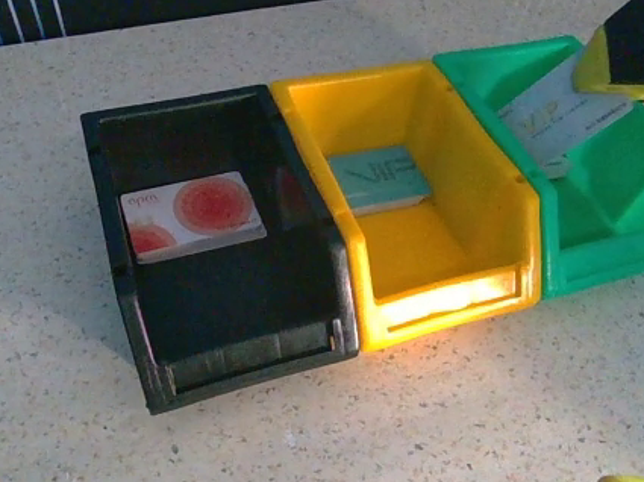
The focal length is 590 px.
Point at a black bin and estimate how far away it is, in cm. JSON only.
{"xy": [243, 314], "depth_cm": 36.7}
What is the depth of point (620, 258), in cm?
37.3
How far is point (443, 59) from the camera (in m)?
0.41
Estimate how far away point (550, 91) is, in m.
0.38
